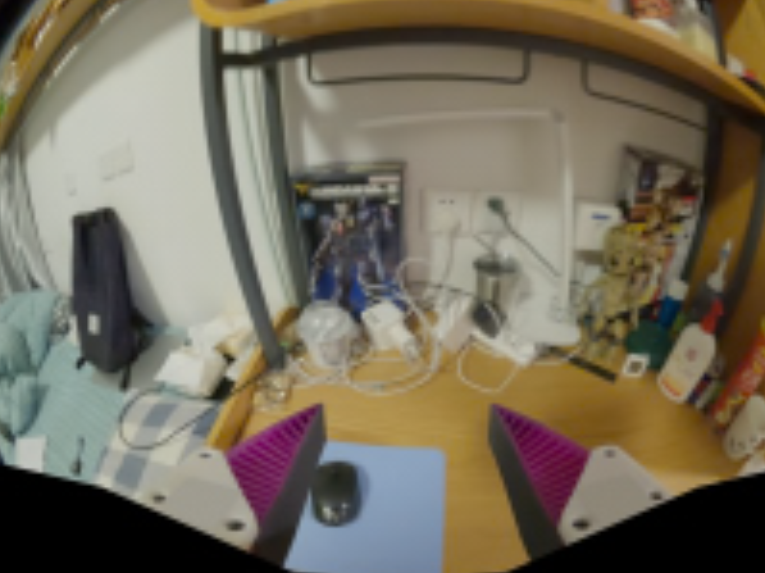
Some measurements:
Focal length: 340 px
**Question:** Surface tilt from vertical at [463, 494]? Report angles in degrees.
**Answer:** approximately 90°

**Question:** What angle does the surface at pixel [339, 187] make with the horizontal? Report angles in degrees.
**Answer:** approximately 86°

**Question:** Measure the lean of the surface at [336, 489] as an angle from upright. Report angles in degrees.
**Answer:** approximately 84°

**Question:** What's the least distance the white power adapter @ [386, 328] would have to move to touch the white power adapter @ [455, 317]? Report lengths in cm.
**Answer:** approximately 3.5cm

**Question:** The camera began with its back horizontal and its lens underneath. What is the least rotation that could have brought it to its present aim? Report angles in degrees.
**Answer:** approximately 57°

